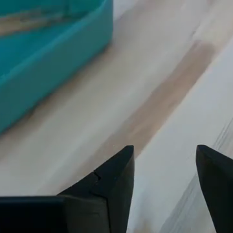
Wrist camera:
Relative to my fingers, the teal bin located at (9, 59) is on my left.
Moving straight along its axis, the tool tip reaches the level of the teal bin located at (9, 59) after 5.3 in.
